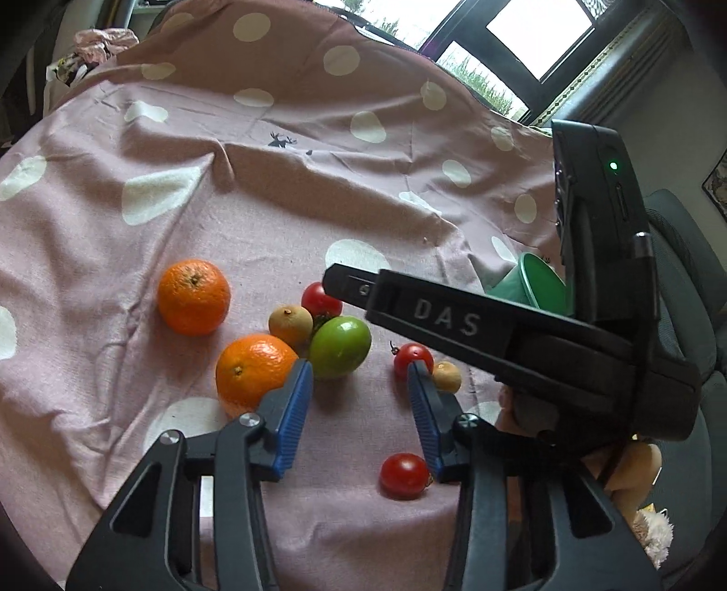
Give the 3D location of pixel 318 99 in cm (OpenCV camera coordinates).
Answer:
(-7.8, -33.6, 38.3)

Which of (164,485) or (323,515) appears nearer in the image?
(164,485)

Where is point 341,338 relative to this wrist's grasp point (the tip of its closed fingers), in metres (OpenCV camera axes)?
(-0.012, -0.012, 0.023)

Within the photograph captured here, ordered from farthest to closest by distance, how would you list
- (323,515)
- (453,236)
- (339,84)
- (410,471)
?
(339,84) → (453,236) → (410,471) → (323,515)

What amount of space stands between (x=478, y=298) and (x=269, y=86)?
1.648 feet

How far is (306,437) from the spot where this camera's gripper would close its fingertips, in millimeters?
58

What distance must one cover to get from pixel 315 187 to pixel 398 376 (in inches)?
7.24

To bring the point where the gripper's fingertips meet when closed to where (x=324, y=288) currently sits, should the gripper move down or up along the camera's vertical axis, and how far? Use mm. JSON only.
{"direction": "up", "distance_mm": 39}

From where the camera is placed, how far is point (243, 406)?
111 millimetres

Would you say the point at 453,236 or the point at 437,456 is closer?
the point at 437,456

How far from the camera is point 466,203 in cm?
48.2

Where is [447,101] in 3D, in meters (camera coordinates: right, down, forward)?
(0.177, -0.418, 0.469)

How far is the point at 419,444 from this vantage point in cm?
17.3

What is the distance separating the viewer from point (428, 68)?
1.399ft

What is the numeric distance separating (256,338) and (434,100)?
573mm

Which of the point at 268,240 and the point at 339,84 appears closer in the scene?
the point at 268,240

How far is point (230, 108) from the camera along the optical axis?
29.2 cm

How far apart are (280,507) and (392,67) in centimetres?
63.3

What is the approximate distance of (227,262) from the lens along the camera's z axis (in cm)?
18.2

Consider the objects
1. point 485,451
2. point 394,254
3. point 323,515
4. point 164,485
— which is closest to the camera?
point 164,485

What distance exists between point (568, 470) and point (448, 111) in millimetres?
627

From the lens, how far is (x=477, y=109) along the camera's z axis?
505 mm

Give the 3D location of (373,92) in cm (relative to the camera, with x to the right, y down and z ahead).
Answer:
(1.6, -37.7, 41.4)

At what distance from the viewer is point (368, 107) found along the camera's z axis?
15.95 inches

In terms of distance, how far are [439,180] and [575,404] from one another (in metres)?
0.483

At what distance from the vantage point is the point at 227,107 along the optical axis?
0.291m

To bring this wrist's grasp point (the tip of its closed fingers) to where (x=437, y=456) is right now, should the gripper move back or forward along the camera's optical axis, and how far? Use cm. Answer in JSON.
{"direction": "back", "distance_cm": 5.9}
